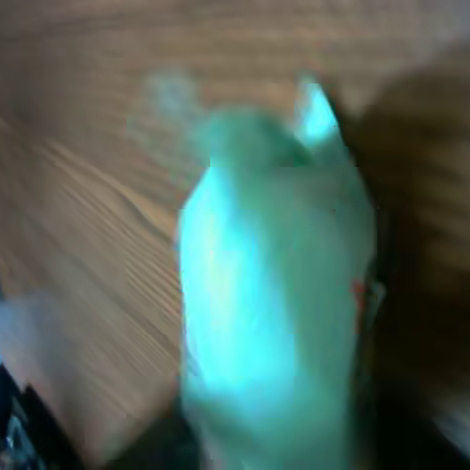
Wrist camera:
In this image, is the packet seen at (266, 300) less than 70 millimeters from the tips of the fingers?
Yes.

